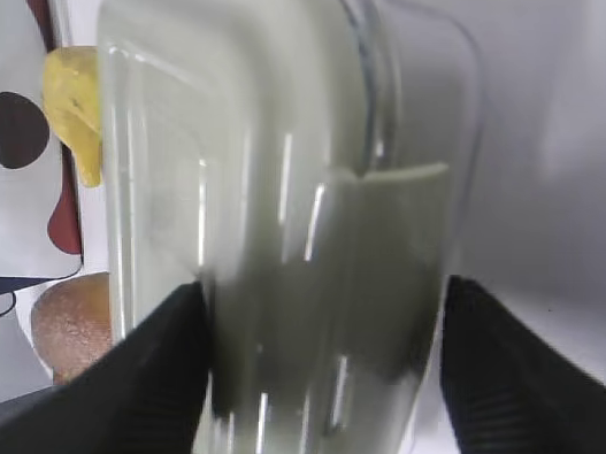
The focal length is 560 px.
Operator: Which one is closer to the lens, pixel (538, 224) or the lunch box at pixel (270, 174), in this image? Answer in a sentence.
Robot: The lunch box at pixel (270, 174) sits closer.
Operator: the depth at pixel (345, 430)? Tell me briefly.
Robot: About 4.4 inches.
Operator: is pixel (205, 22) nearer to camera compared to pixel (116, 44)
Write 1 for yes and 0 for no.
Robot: 1
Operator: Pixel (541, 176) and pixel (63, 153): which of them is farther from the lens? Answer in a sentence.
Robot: I'd go with pixel (63, 153).
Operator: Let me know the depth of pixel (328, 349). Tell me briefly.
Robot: 3.9 inches or so.
